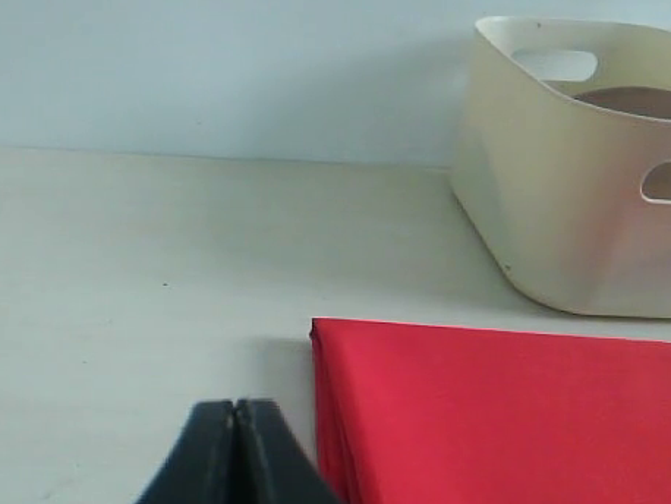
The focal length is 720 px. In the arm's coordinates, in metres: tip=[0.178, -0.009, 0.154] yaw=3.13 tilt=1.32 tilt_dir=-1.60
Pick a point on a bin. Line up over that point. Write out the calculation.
Bin: at (570, 205)
Where the gripper would land: below the image
Error right in the image ≈ 0.215 m
Error up in the image ≈ 0.309 m
Image right, in the arm's axes = (cos(yaw), sin(yaw)) = (cos(3.13), sin(3.13)) = (-1.000, 0.012)
Image up, in the arm's axes = (-sin(yaw), cos(yaw)) = (-0.012, -1.000)
Move = error right × image right + error up × image up = 0.215 × (-1.000, 0.012) + 0.309 × (-0.012, -1.000) = (-0.219, -0.306) m
New position = tip + move = (0.178, -0.009) + (-0.219, -0.306) = (-0.041, -0.315) m
Distance to move = √((-0.219)² + (-0.306)²) = 0.376 m
Lined up already (within 0.02 m)? 0.376 ≥ 0.02, so no
